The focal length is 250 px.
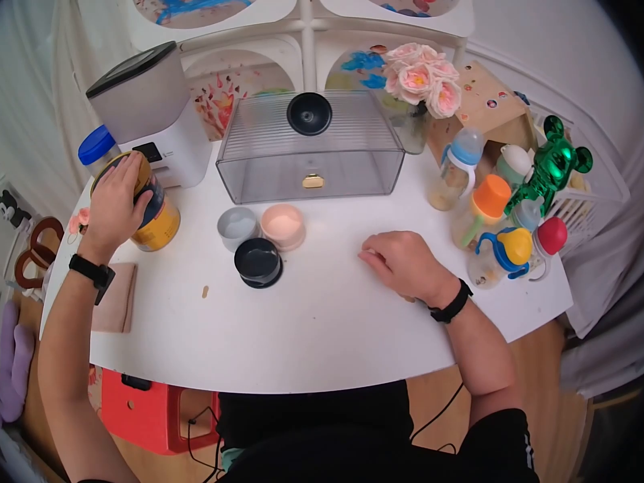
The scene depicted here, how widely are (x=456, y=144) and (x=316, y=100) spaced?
257mm

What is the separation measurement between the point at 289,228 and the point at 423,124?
397mm

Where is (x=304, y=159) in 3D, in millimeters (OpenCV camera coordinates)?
(-37, -186, 537)

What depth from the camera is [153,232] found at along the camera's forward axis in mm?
389

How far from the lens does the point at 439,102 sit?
37.2cm

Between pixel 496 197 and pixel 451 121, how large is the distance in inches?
10.27

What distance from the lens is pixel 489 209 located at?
0.345 m

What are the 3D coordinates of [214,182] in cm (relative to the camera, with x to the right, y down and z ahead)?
(-24.4, -13.5, 51.5)

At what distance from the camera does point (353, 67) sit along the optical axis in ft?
1.994

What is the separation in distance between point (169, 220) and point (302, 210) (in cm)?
26.7

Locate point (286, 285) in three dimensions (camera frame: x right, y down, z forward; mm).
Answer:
(-58, 72, 402)

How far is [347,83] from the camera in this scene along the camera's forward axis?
0.637m

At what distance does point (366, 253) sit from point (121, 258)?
19.95 inches

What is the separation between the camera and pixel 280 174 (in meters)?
0.518

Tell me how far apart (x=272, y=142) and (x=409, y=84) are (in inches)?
13.15

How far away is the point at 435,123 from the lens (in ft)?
1.802

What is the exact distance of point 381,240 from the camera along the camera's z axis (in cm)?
34.7

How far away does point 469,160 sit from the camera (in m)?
0.357
